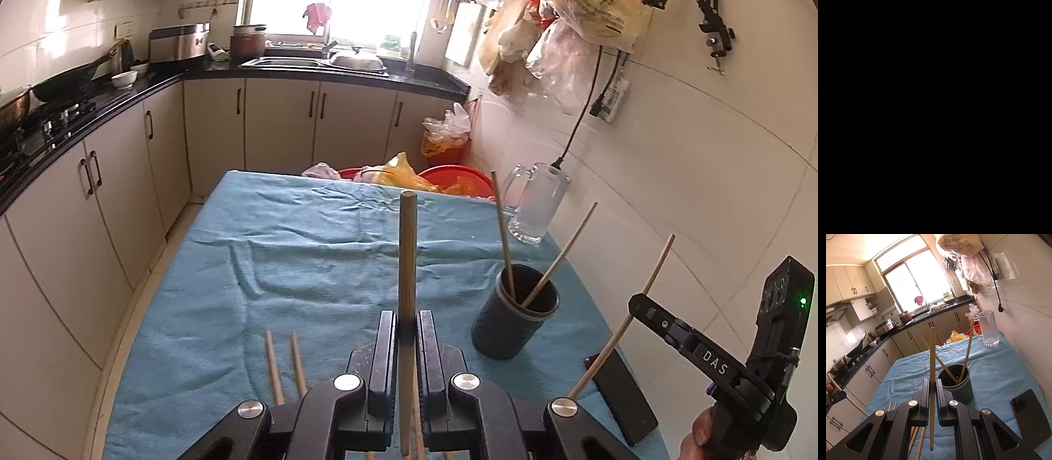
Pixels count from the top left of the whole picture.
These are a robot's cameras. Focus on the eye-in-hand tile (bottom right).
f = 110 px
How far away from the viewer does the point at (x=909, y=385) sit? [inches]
17.2
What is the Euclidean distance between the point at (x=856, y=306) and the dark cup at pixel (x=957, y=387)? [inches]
75.7
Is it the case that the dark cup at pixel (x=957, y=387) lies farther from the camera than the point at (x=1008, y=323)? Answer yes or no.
no
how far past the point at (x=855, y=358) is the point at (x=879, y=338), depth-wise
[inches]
23.0
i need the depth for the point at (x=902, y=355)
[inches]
72.5
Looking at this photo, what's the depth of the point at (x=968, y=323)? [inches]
49.6
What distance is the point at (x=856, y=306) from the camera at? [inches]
50.6
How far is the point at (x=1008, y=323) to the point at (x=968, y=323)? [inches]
27.8
